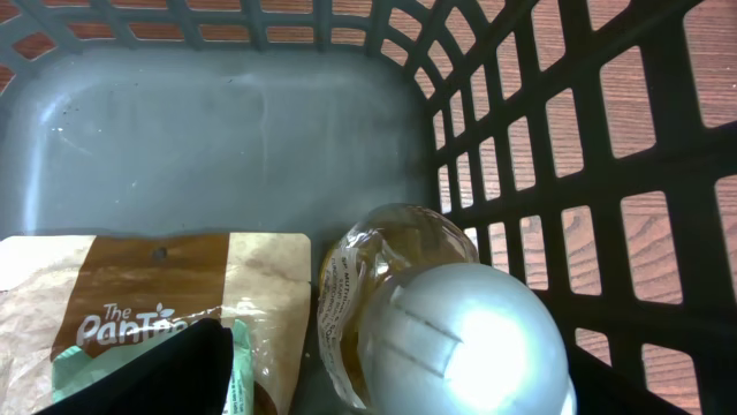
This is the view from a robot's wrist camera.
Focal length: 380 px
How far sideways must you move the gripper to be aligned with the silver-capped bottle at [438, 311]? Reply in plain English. The left-right offset of the silver-capped bottle at [438, 311] with respect to the end effector is 12 mm to the right.
